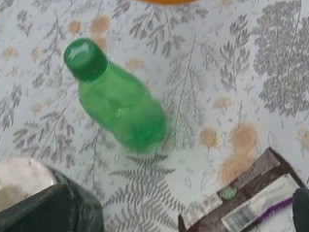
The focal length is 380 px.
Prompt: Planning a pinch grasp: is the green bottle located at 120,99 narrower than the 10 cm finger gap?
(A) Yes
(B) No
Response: A

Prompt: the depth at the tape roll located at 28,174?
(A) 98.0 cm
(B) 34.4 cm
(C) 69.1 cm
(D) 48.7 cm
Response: B

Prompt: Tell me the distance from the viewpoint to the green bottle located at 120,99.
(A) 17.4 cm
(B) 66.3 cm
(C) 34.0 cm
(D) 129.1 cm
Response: C

